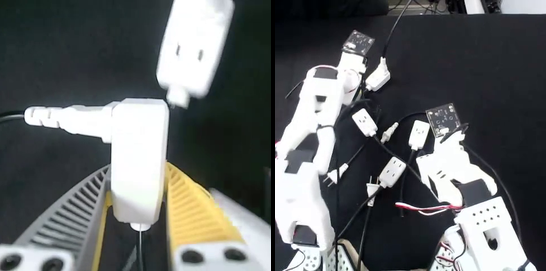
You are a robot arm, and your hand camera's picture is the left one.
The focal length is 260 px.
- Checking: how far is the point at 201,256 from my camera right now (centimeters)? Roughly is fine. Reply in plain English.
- The depth of the point at 201,256 is 7 cm.
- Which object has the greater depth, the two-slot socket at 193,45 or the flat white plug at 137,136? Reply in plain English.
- In terms of distance to the camera, between the two-slot socket at 193,45 and the flat white plug at 137,136 the larger belongs to the two-slot socket.
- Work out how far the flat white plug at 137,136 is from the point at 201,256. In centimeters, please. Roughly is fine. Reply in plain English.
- distance from the flat white plug at 137,136 to the point at 201,256 is roughly 4 cm
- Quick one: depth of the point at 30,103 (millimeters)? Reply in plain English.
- The camera sees the point at 30,103 at a depth of 161 mm.
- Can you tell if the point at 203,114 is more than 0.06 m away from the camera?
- Yes.
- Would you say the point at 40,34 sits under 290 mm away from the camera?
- Yes.
